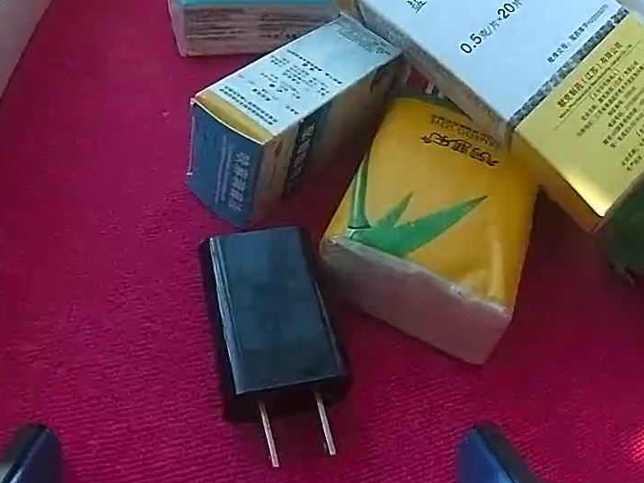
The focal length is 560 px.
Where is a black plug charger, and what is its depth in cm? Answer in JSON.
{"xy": [276, 322], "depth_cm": 12.6}
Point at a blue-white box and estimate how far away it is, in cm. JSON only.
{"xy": [285, 113], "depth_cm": 13.9}
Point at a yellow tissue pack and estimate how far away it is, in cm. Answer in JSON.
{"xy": [435, 227], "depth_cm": 13.4}
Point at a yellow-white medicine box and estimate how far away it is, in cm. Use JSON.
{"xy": [512, 41], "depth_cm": 13.6}
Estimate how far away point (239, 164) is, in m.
0.142
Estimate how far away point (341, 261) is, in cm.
13.7
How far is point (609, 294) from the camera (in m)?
0.165
